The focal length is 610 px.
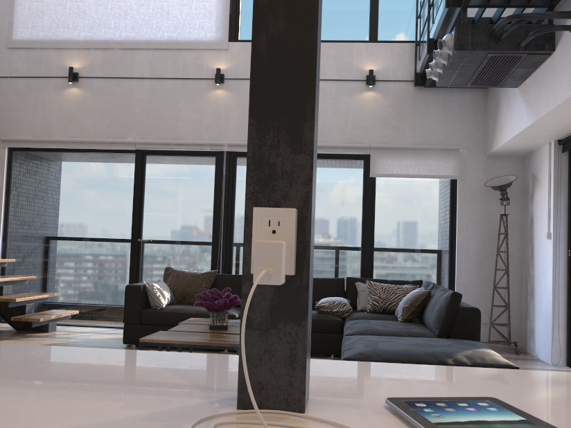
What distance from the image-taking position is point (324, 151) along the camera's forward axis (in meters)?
6.82

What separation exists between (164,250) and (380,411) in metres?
6.30

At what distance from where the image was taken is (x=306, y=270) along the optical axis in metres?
0.90

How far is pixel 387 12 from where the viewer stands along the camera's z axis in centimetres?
693

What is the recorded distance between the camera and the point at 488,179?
6633 mm

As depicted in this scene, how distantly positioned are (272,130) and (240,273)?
239 inches

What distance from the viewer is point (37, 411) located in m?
0.85

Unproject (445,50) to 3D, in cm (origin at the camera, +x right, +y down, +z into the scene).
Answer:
(122, -124, 466)

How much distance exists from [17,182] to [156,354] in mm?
6603

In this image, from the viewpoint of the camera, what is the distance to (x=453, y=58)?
4.72 m

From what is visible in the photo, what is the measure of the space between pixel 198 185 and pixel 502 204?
11.1ft

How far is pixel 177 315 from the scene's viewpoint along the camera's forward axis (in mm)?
5636

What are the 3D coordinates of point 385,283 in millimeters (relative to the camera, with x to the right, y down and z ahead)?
(1014, 705, 6202)

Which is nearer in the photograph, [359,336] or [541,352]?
[359,336]

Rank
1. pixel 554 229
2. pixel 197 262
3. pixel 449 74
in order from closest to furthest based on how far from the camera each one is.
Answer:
pixel 449 74 < pixel 554 229 < pixel 197 262

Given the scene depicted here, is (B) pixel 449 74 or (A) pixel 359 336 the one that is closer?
(A) pixel 359 336

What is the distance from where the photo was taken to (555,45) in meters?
4.46

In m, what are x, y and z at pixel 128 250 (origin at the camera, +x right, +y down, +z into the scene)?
(-1.80, 0.42, 7.06)

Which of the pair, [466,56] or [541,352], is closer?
[466,56]

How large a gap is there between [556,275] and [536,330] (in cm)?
71

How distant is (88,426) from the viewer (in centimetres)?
79

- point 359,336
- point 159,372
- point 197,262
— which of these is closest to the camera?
point 159,372

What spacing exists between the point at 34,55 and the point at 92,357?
22.4 feet
